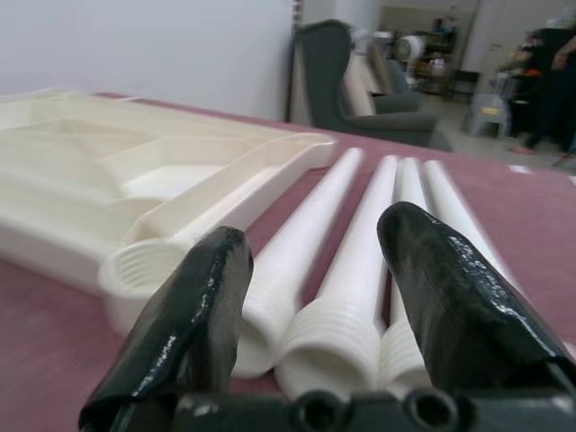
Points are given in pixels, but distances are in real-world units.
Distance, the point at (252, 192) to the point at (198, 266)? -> 213 mm
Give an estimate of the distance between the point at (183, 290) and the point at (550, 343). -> 62 mm
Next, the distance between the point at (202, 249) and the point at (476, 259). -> 55 mm
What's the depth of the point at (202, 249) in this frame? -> 78 mm
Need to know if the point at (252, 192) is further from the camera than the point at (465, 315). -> yep
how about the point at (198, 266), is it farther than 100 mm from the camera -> nope
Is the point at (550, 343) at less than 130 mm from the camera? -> yep
